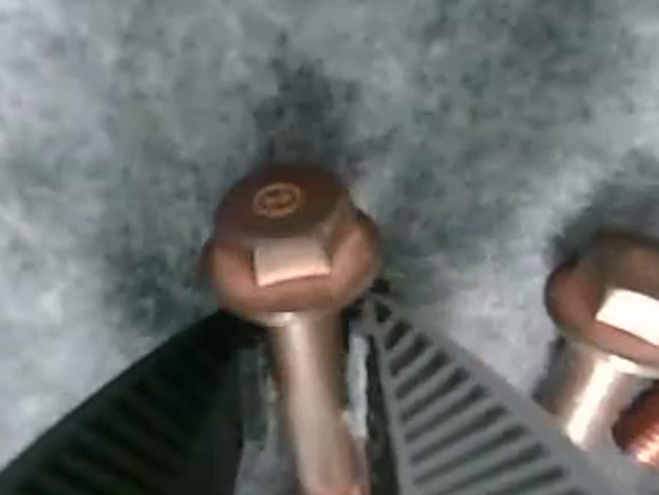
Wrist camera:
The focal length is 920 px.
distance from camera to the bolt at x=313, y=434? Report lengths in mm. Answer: 116 mm
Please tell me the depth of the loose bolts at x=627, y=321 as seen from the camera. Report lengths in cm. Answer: 11.4 cm
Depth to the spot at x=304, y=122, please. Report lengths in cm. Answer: 10.4 cm
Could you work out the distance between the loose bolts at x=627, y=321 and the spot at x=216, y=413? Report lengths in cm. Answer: 5.0 cm
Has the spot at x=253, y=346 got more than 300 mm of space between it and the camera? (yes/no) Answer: no
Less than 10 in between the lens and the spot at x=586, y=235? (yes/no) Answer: yes
